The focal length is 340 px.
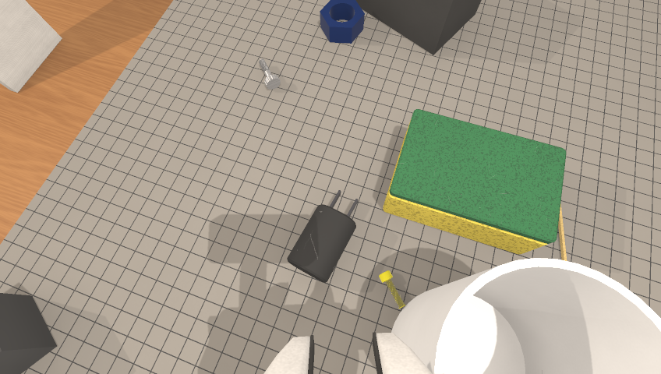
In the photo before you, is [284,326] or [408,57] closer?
[284,326]

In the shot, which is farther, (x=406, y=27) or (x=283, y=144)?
(x=406, y=27)

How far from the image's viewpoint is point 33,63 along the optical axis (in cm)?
137.1

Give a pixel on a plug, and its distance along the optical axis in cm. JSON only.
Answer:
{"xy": [323, 241], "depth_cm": 20.6}

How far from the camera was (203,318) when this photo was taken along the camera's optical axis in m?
0.215

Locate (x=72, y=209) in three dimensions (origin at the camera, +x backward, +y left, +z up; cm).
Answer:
(-24.3, 18.2, -1.6)

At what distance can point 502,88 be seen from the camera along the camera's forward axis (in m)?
0.272

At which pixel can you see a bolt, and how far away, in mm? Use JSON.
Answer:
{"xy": [387, 279], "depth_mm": 213}

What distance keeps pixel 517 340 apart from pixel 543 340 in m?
0.028

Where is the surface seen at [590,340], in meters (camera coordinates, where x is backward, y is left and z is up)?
(-0.143, -0.108, -0.064)

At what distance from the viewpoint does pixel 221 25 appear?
0.303 m

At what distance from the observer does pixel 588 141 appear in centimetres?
25.4

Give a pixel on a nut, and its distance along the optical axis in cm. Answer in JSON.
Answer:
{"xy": [340, 13], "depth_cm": 29.6}

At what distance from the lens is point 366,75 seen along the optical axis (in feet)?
0.918

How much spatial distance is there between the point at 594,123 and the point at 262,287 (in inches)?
10.61

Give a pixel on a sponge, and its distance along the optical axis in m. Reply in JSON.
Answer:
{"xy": [478, 183], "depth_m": 0.201}

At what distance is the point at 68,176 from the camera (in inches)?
9.95

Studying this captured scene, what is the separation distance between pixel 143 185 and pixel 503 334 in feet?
0.844

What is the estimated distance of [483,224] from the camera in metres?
0.197

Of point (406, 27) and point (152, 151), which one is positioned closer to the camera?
point (152, 151)

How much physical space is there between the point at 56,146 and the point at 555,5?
1.539 metres
